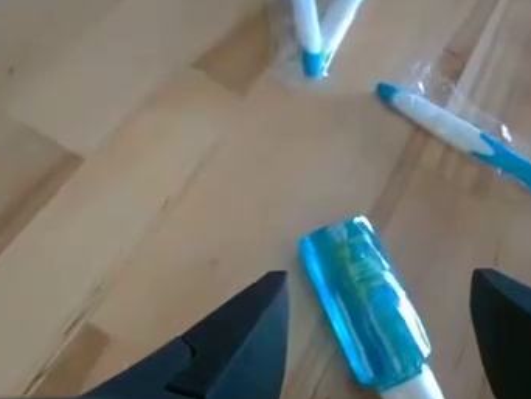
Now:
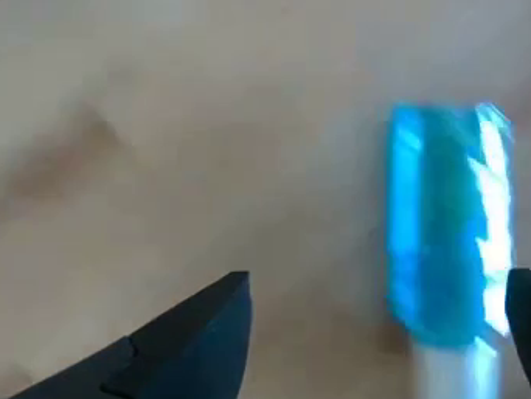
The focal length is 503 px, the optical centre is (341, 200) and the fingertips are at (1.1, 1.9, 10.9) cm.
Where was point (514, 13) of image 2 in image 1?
[348, 157]
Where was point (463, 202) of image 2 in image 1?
[367, 274]
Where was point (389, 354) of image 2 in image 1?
out of view
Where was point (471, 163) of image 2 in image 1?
[360, 250]
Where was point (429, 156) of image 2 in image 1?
[333, 255]
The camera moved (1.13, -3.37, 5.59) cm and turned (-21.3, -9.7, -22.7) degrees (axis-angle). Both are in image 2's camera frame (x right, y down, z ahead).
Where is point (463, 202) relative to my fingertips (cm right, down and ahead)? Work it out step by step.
Match in image 1: (367, 274)
Lens distortion: small
Corrected for the turn = (367, 274) rotated by (21.3, 9.7, 22.7) degrees = (459, 111)
Shift in y = 111 - 202 = -91 px
Pixels from centre = 111 - 200 = -89 px
Depth = (focal length · move down - pixels from centre · move ahead) / shift = (503 · (-3.37) - (-89) · 5.59) / (-91) = (-1695.11 - (-497.51)) / (-91) = -1197.6 / (-91) = 13.2 cm
Right of the camera = (x - centre x) · depth / focal length = (463 - 341) · 13.2 / 503 = 3.2 cm
Down from the camera = (y - centre y) · depth / focal length = (202 - 200) · 13.2 / 503 = 0.1 cm
From the fingertips = (right, down, depth) - fingertips = (3.2, 0.1, 13.2) - (1.1, 1.9, 10.9) = (2.1, -1.8, 2.3) cm
If I closed now, would that point be between the fingertips? no
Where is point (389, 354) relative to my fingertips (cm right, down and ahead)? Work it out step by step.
Match in image 1: out of view, so can't triangulate
Estimated depth ≈ 15.1 cm
Right of the camera = (x - centre x) · depth / focal length = (389 - 341) · 15.1 / 503 = 1.4 cm
Down from the camera = (y - centre y) · depth / focal length = (354 - 200) · 15.1 / 503 = 4.6 cm
From the fingertips = (right, down, depth) - fingertips = (1.4, 4.6, 15.1) - (1.1, 1.9, 10.9) = (0.3, 2.7, 4.2) cm
If I closed now, would that point be between the fingertips? no
